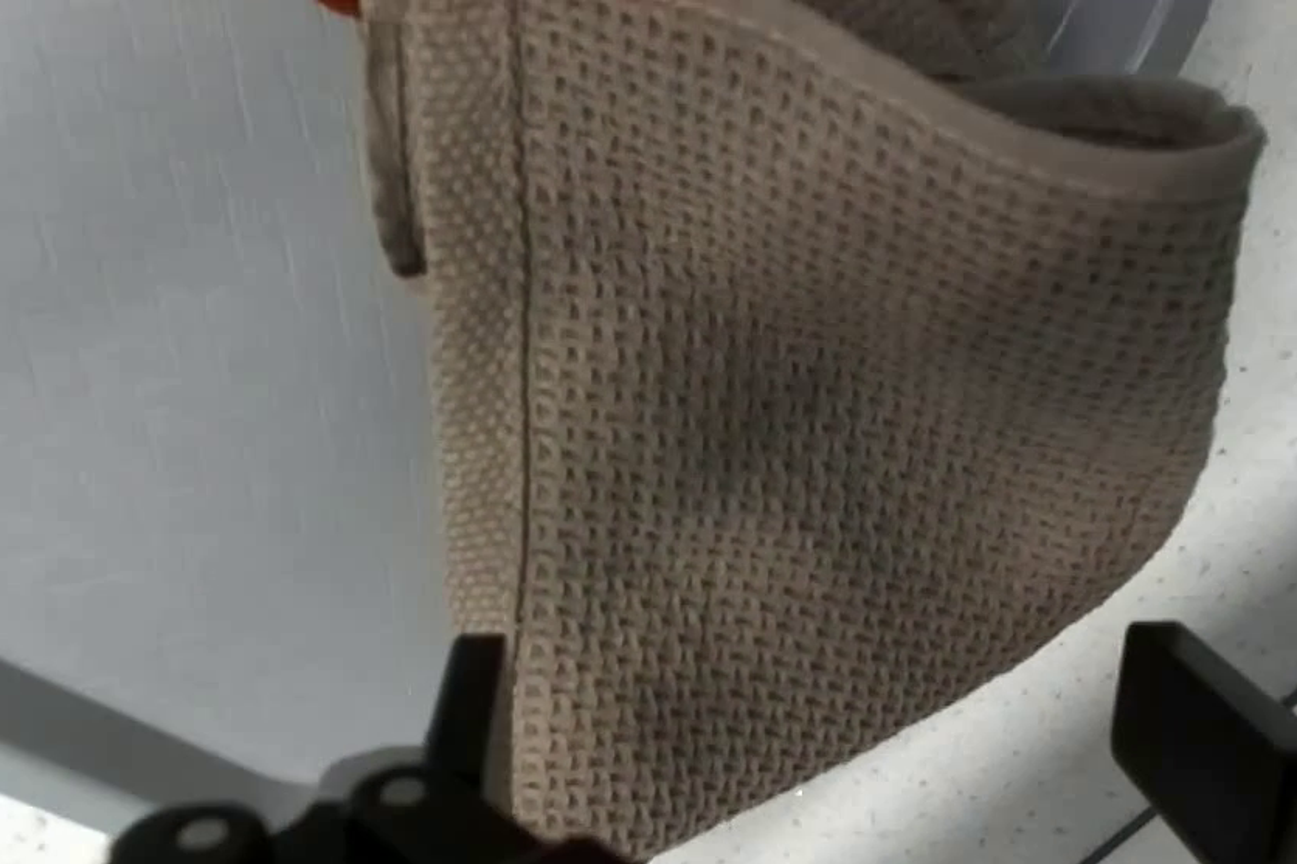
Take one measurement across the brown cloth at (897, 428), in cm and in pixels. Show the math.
True size ≈ 13.8 cm
Edge pixels: (436, 428), (1209, 428)
Apparent size = 1209 - 436 = 773 px
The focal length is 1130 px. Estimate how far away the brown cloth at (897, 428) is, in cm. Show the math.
Depth = focal length × true size / apparent size = 1130 × 13.8 / 773 = 20.2 cm
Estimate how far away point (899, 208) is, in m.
0.17
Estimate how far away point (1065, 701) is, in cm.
33.1
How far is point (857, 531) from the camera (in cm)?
23.0
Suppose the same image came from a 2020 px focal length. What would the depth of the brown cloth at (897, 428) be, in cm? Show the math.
Depth = focal length × true size / apparent size = 2020 × 13.8 / 773 = 36.1 cm
